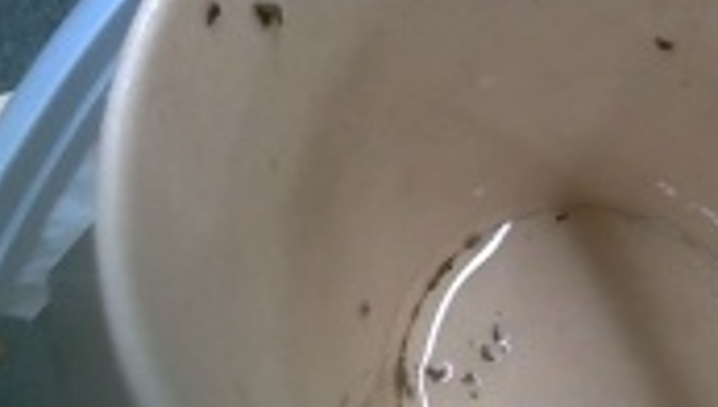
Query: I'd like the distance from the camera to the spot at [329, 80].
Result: Around 0.110 m.
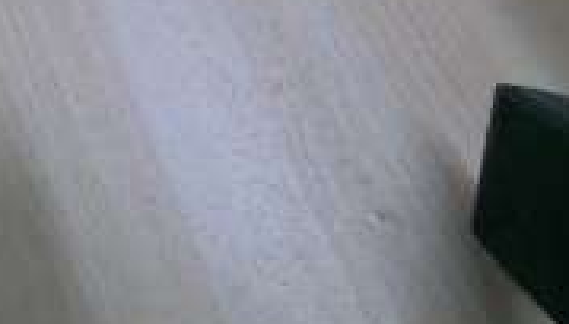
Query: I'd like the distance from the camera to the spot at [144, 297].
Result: Around 0.099 m.
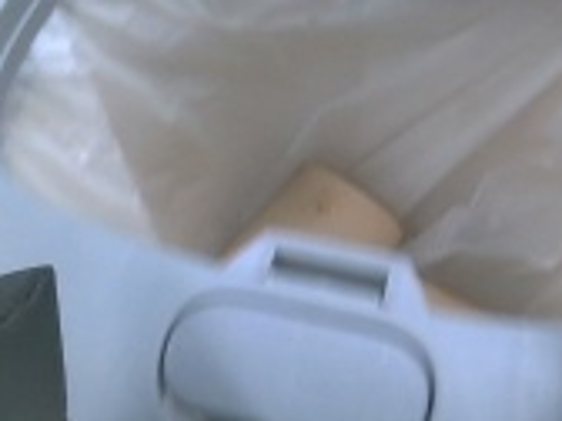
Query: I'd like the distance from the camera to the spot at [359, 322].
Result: Around 0.112 m.
